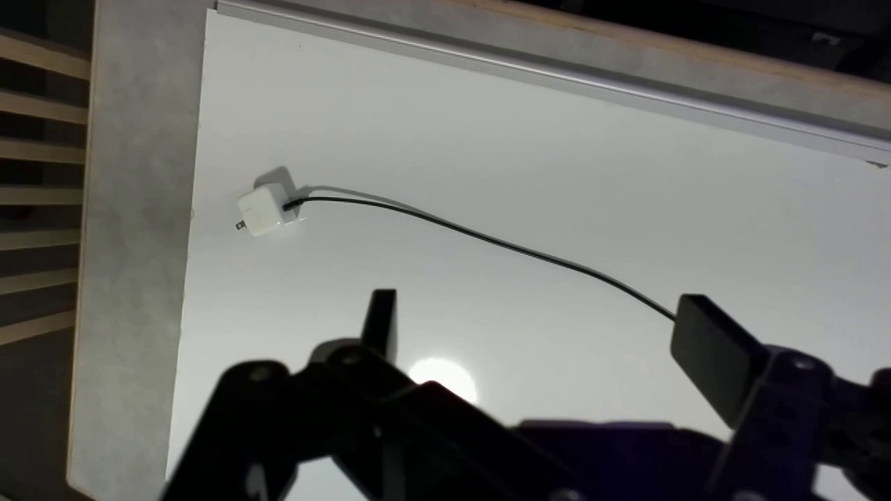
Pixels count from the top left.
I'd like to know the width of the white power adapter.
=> 5.2 centimeters.
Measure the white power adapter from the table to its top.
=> 3.3 centimeters.
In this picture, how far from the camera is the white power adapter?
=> 52.3 centimeters.
